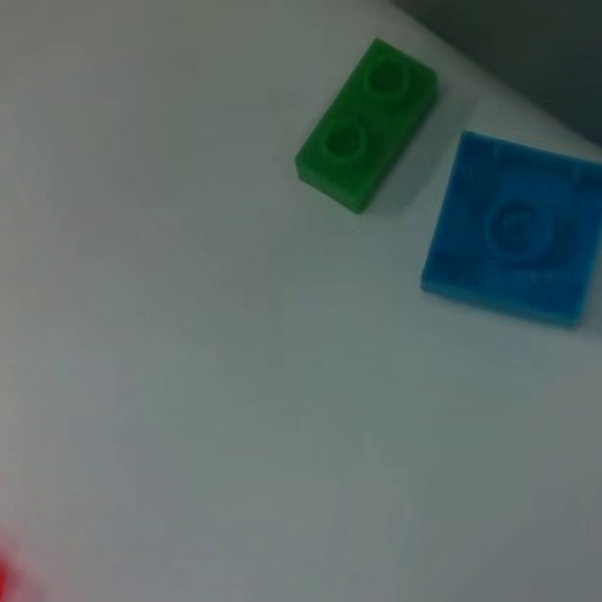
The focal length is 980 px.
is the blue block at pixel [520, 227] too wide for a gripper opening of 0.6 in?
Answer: Yep
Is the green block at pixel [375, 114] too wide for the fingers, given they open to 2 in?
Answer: Nope
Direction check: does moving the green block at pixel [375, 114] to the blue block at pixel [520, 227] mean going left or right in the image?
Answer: Right
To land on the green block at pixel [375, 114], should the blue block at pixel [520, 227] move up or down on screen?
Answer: Up
